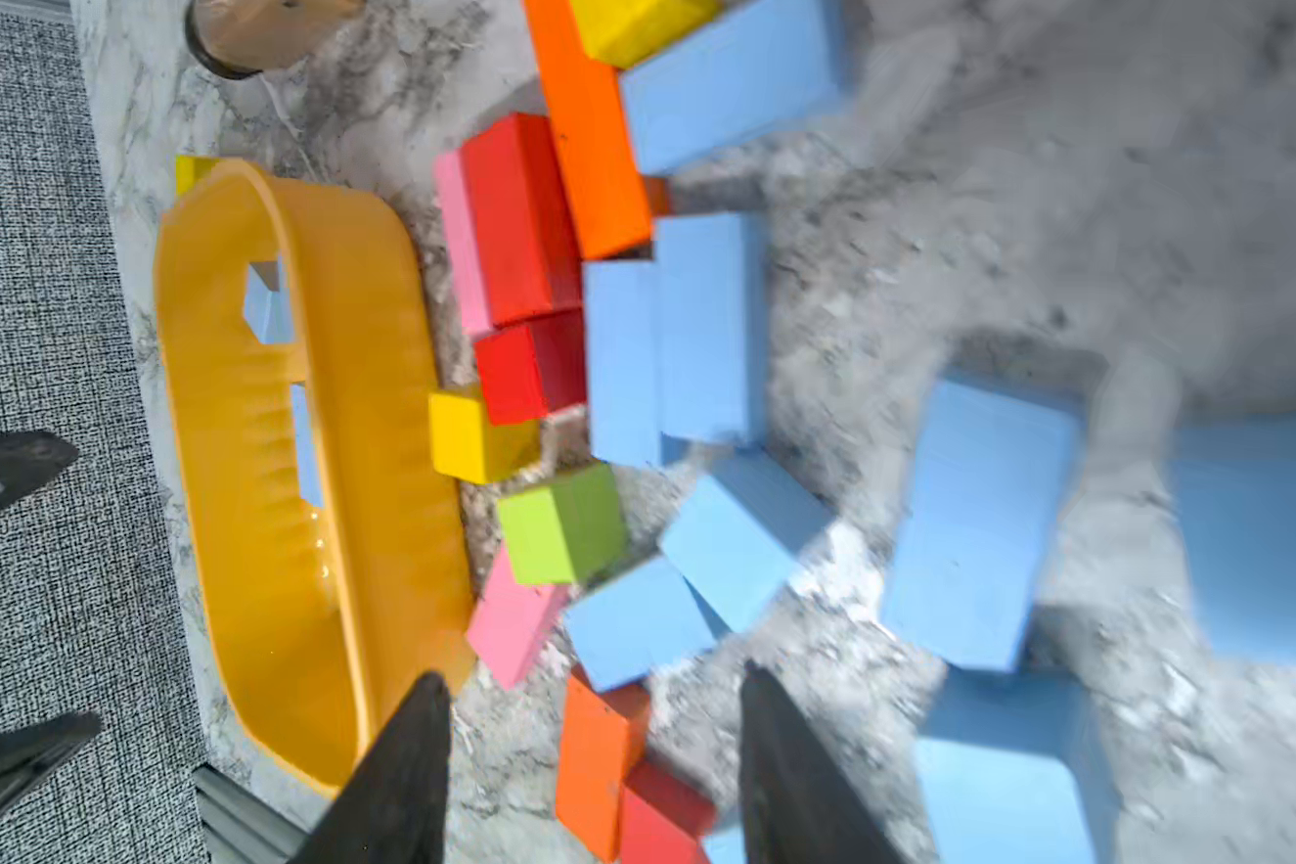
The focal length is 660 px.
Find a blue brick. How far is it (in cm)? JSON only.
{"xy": [1012, 759], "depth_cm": 13.2}
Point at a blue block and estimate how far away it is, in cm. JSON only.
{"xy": [758, 70], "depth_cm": 16.8}
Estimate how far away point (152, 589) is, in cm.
66.2
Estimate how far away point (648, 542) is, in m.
0.229
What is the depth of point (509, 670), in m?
0.266
